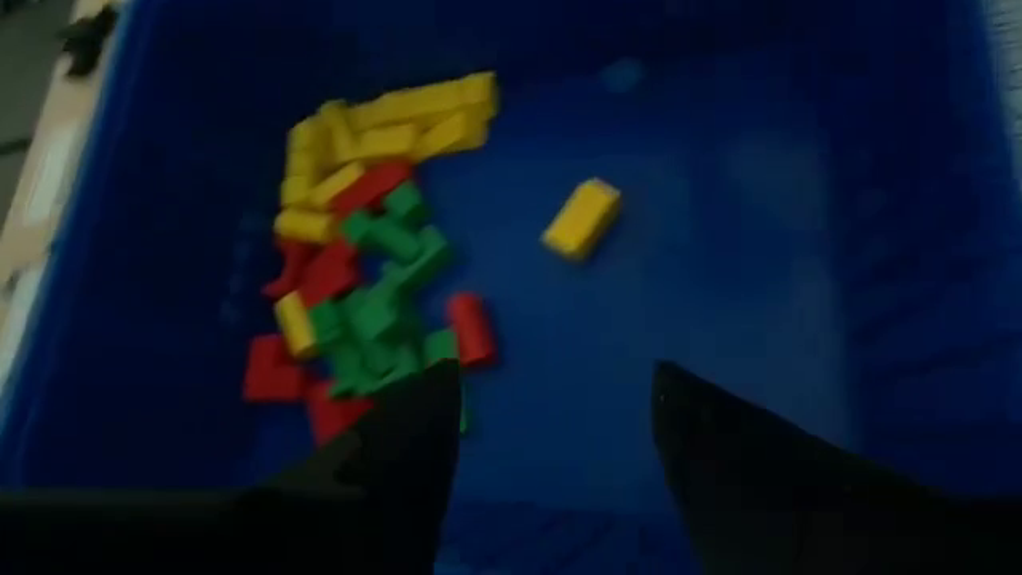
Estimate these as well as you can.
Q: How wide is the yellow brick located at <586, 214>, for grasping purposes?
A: 3.8 centimetres.
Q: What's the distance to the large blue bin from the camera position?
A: 38.6 centimetres.
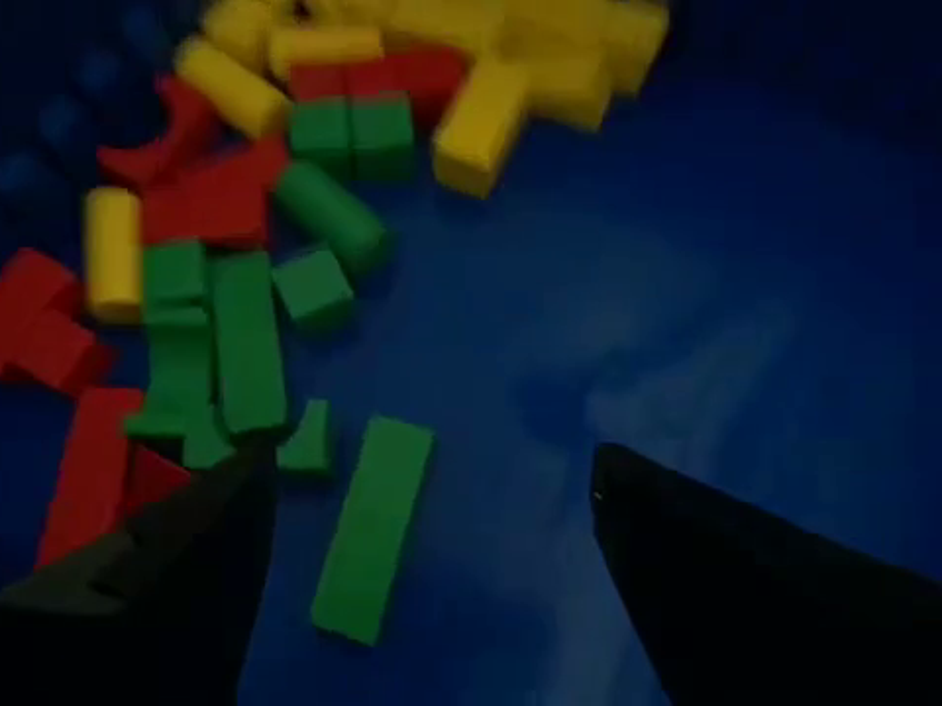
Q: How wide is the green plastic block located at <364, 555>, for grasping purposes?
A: 2.8 centimetres.
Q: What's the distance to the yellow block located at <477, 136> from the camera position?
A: 31.2 centimetres.
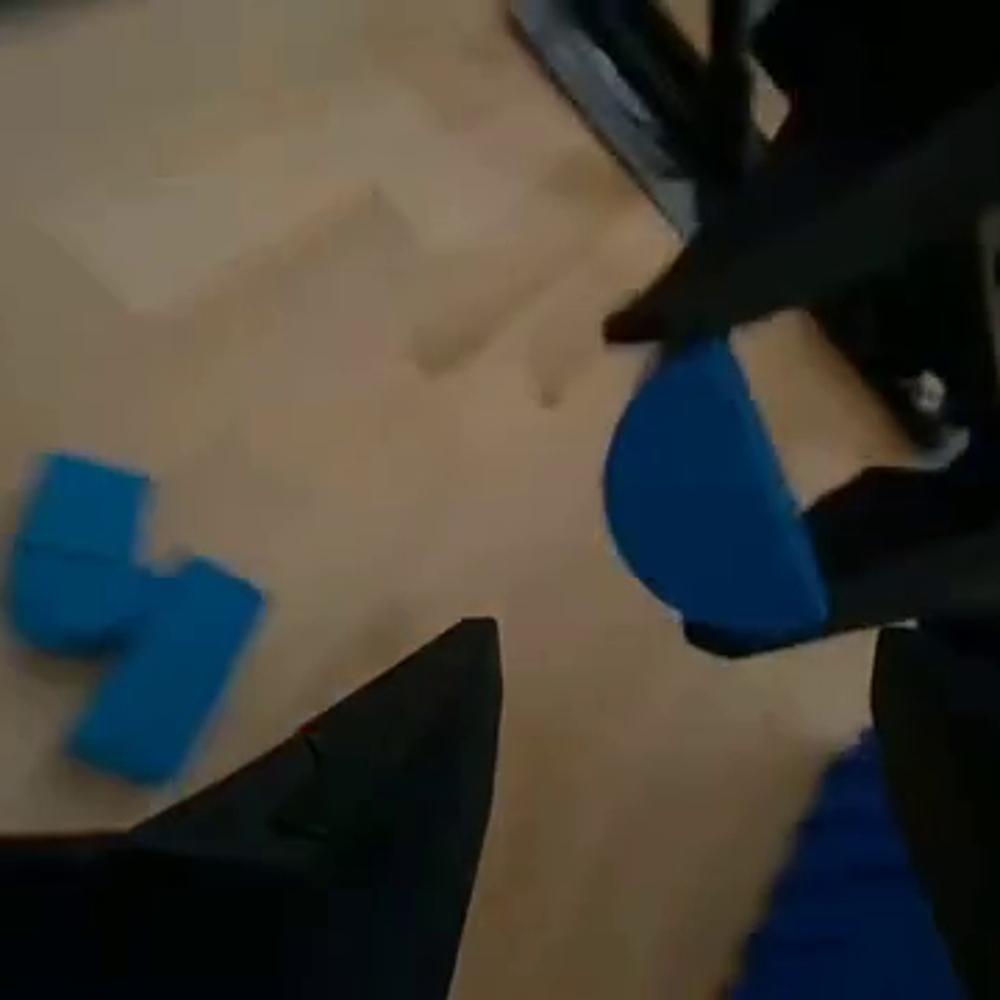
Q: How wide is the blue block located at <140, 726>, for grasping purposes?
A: 2.8 centimetres.
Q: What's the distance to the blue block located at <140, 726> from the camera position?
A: 24.6 centimetres.
